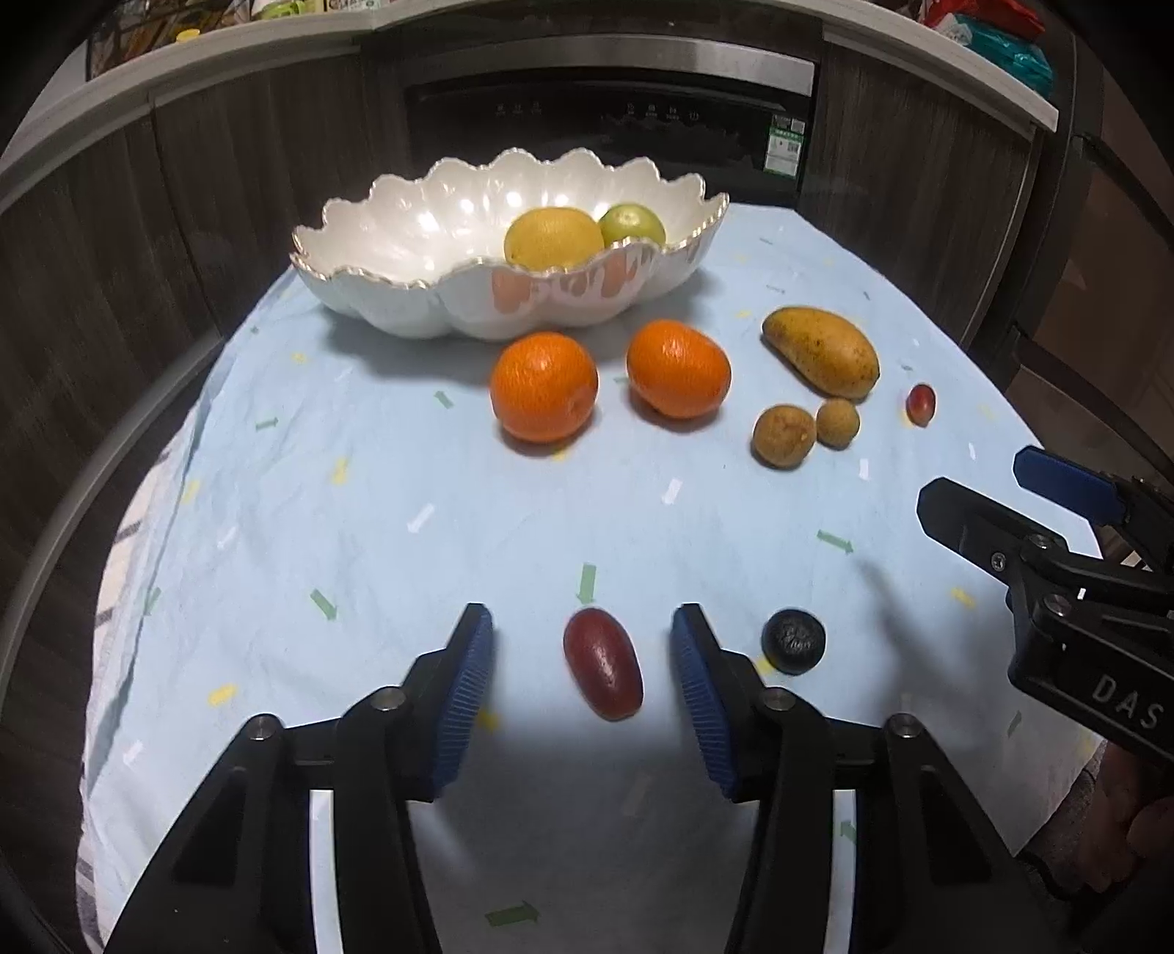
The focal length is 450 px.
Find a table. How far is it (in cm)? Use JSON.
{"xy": [367, 513], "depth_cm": 16.2}
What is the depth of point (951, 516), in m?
0.096
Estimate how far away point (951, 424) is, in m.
0.198
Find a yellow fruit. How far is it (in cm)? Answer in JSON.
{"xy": [552, 238], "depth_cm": 21.9}
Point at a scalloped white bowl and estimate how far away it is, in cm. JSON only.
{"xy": [381, 249], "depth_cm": 27.7}
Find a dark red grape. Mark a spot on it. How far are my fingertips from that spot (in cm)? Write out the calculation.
Where the fingertips would meet: at (580, 616), depth ≈ 13.1 cm
Dark red grape: at (601, 671), depth ≈ 11.4 cm
Ahead = object depth - fingertip depth = 11.4 - 13.1 = -1.7 cm
Right of the fingertips ≈ 0.6 cm
Down from the fingertips ≈ 1.1 cm
Total distance = √(ahead² + right² + down²) = √((-1.7)² + 0.6² + 1.1²) = 2.1 cm
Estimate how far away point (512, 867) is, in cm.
9.0
